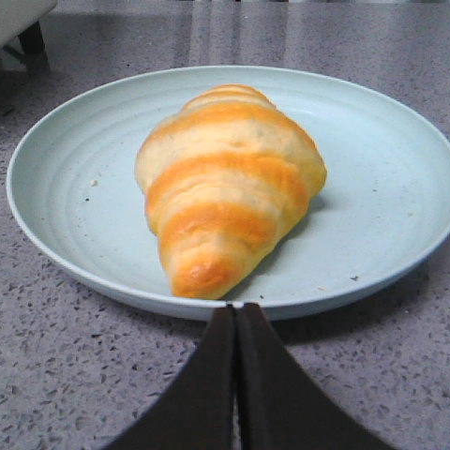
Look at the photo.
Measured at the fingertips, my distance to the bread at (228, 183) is 7cm.
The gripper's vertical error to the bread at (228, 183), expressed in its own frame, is 2cm up.
